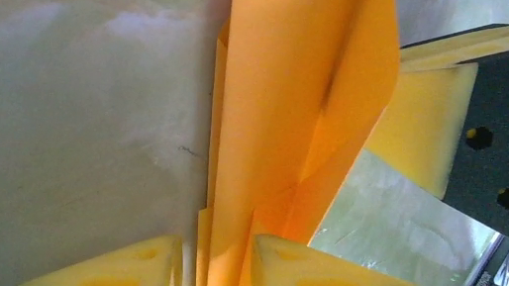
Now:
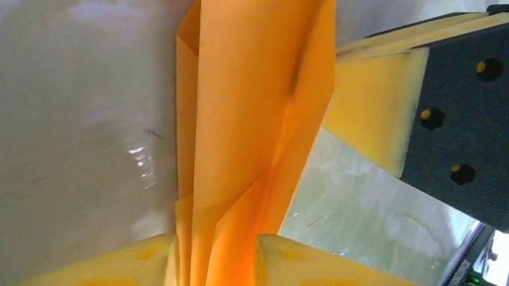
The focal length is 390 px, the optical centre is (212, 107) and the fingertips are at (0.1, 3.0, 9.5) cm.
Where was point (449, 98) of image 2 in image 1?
[498, 117]
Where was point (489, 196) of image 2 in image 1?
out of view
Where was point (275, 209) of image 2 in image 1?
[303, 224]
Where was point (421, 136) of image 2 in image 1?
[466, 156]
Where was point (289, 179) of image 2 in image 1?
[321, 194]
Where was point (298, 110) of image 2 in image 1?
[333, 122]
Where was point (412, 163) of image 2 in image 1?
[456, 185]
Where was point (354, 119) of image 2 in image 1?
[395, 135]
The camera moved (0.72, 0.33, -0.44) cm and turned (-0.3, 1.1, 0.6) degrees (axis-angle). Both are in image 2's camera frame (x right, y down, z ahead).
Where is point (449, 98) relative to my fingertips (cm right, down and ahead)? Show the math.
In image 1: (498, 117)
Lens distortion: small
Corrected for the turn = (498, 117) rotated by (0.3, -1.1, -0.6) degrees = (487, 112)
Disparity in x = 487 - 449 = 38 px
Pixels from centre = 487 - 212 = 275 px
Depth = (focal length × move right - pixels from centre × move ahead) / disparity = (390 × 0.72 - 275 × (-0.44)) / 38 = (280.8 - (-121)) / 38 = 401.8 / 38 = 10.6 cm
Right of the camera = (x - centre x) × depth / focal length = (449 - 212) × 10.6 / 390 = 6.4 cm
Down from the camera = (y - centre y) × depth / focal length = (98 - 107) × 10.6 / 390 = -0.2 cm
From the fingertips = (right, down, depth) - fingertips = (6.4, -0.2, 10.6) - (0.1, 3.0, 9.5) = (6.3, -3.2, 1.1) cm
If I closed now, would that point be between the fingertips? no
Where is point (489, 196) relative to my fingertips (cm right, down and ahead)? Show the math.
In image 1: out of view, so can't triangulate
Depth ≈ 10.3 cm
Right of the camera = (x - centre x) × depth / focal length = (489 - 212) × 10.3 / 390 = 7.3 cm
Down from the camera = (y - centre y) × depth / focal length = (196 - 107) × 10.3 / 390 = 2.4 cm
From the fingertips = (right, down, depth) - fingertips = (7.3, 2.4, 10.3) - (0.1, 3.0, 9.5) = (7.2, -0.6, 0.8) cm
If I closed now, would that point be between the fingertips? no
